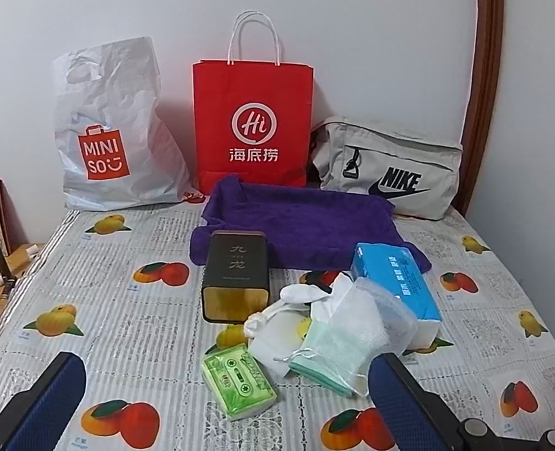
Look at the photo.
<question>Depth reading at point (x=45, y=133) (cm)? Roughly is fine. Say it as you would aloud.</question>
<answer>sixty-five centimetres</answer>
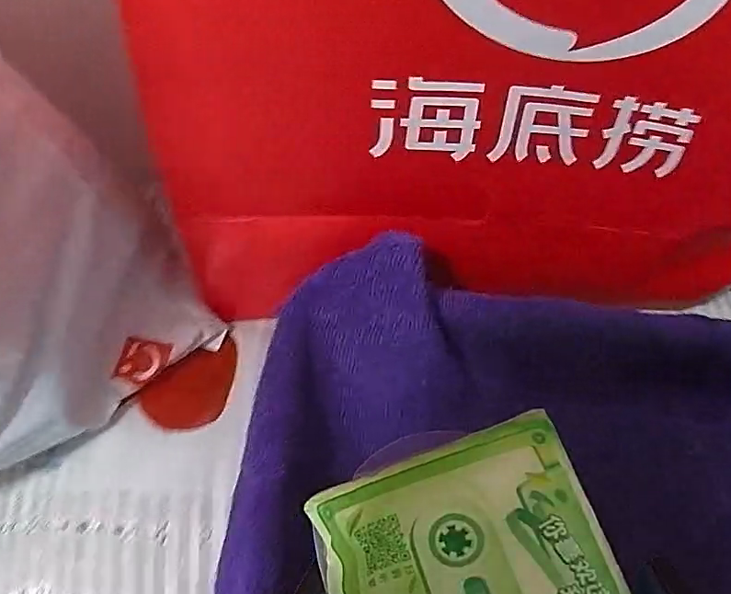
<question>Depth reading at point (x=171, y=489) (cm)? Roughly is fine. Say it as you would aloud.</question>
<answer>seventeen centimetres</answer>
